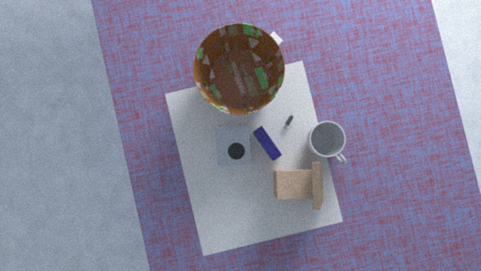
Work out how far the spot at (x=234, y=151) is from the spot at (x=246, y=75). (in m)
0.20 m

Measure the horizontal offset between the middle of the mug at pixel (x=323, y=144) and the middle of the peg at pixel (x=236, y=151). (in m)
0.22 m

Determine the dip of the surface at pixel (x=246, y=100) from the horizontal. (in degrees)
0°

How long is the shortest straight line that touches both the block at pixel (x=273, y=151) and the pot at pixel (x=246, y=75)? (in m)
0.04 m

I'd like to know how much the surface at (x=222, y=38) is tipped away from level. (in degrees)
78°

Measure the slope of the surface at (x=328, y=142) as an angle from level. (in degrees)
0°

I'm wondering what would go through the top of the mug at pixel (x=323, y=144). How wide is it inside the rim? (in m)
0.08 m

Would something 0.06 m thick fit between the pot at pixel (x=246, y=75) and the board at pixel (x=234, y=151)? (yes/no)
no

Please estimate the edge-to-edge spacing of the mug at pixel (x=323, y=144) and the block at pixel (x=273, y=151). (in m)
0.07 m

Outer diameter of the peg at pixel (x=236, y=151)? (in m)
0.04 m

